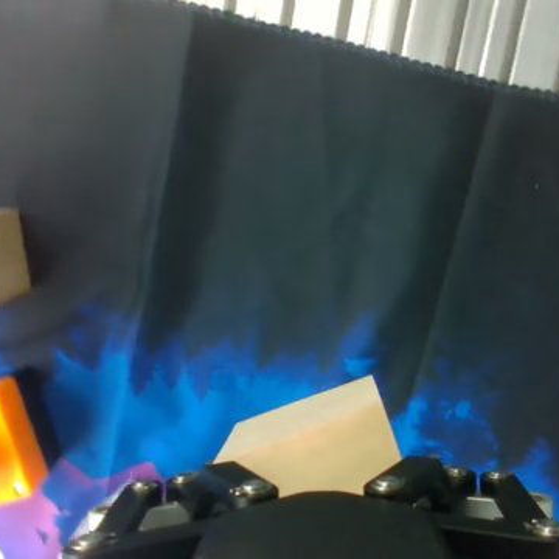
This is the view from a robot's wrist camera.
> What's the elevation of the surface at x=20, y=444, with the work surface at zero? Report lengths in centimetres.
5.3 centimetres
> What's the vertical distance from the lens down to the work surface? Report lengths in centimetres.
51.4 centimetres
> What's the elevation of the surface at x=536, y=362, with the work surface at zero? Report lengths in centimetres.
0.0 centimetres
